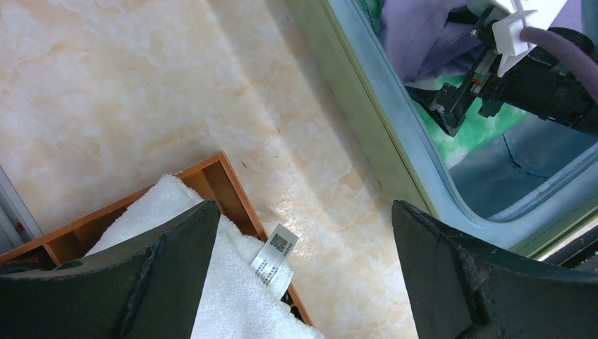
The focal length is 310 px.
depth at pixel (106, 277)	2.6 inches
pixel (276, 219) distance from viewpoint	14.0 inches
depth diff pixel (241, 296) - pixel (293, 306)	-3.1 inches
